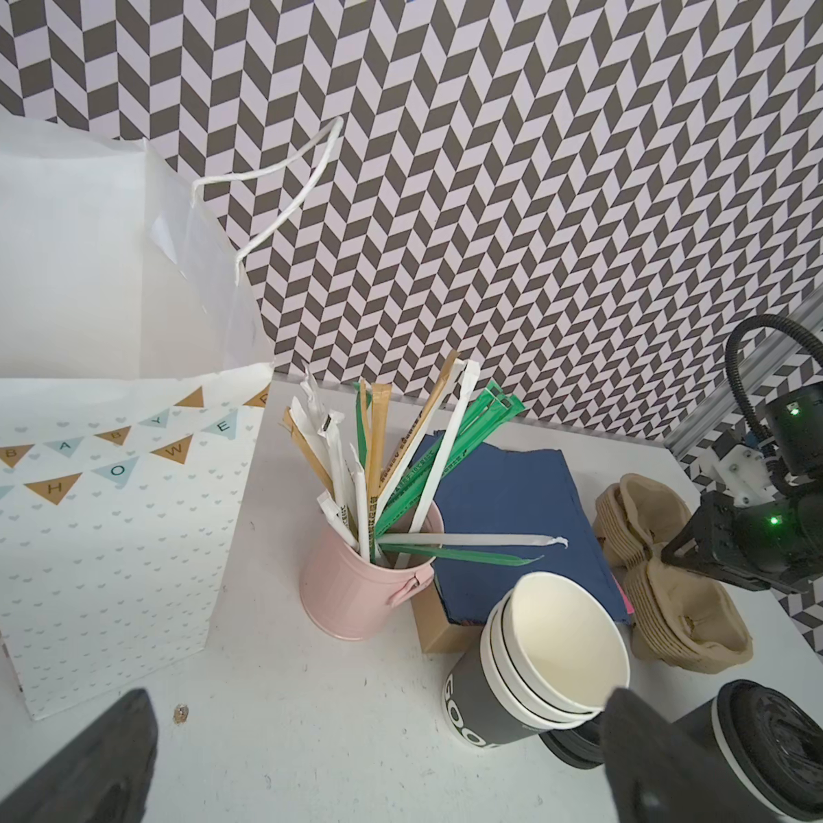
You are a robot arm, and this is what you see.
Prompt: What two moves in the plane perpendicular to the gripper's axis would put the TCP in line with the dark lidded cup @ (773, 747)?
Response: The alignment correction needed for the dark lidded cup @ (773, 747) in gripper coordinates is 306 mm to the right and 254 mm down.

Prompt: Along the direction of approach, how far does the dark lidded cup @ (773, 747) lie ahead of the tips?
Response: 146 mm or so.

